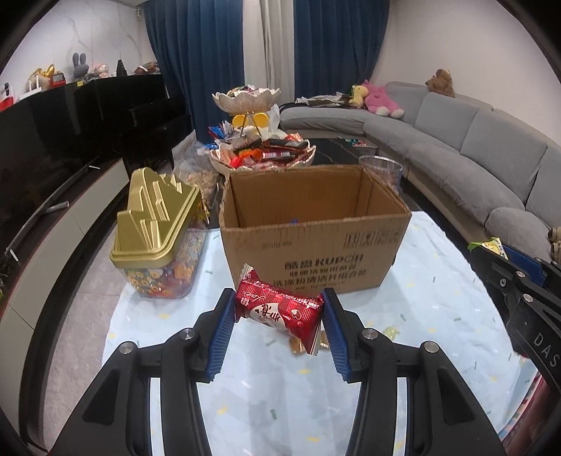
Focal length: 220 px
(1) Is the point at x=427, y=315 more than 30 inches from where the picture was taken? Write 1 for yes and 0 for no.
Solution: 0
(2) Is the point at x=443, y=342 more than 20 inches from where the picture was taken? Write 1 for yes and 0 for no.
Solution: 0
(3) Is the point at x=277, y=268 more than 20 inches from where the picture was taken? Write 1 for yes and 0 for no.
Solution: 0
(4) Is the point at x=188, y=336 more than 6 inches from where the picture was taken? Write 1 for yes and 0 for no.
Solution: 0
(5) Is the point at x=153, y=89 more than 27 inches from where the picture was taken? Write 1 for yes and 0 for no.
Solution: 1
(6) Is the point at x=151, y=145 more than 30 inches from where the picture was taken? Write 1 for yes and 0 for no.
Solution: 1
